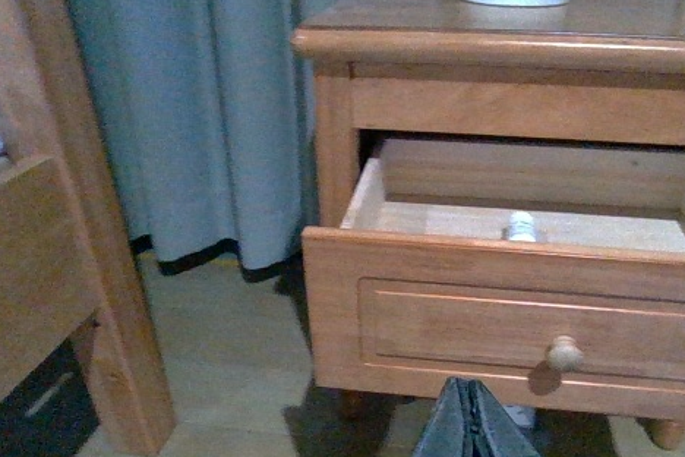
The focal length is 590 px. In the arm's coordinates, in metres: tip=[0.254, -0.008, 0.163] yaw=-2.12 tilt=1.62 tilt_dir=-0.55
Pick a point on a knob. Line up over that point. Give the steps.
Knob: at (567, 352)
Where the gripper would land: below the picture
Offset right in the picture ≈ 0.106 m
Offset up in the picture ≈ 0.250 m
Picture right, in the arm's axes = (cos(yaw), sin(yaw)) = (cos(-2.12), sin(-2.12)) = (-0.522, -0.853)
Picture up, in the arm's axes = (-sin(yaw), cos(yaw)) = (0.853, -0.522)
Move = offset right × picture right + offset up × picture up = 0.106 × (-0.522, -0.853) + 0.250 × (0.853, -0.522) = (0.158, -0.221) m
Target = tip + move = (0.254, -0.008) + (0.158, -0.221) = (0.412, -0.229) m
Length of the move = √(0.158² + (-0.221)²) = 0.272 m
Already lined up (within 0.02 m)? 0.272 ≥ 0.02, so no
